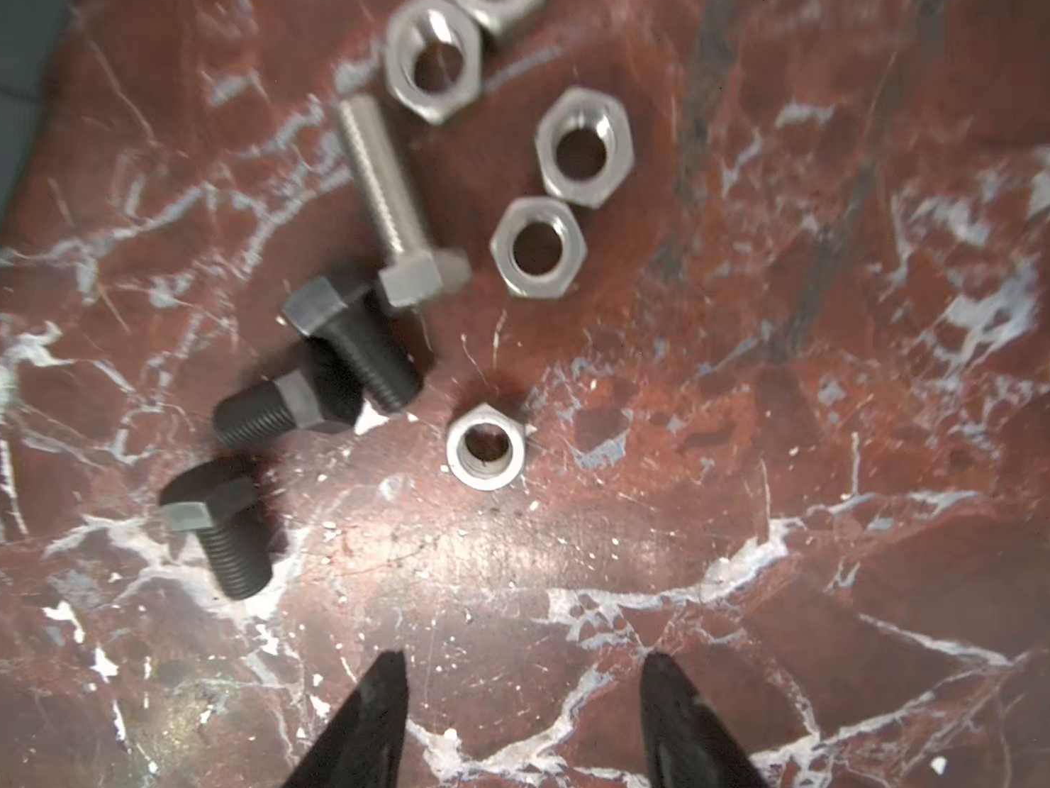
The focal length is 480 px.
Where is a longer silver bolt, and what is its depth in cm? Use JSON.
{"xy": [429, 269], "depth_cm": 11.9}
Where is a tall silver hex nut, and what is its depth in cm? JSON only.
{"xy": [429, 20], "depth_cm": 11.8}
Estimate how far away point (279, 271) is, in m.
0.144
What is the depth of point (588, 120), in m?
0.124
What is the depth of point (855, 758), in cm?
18.2
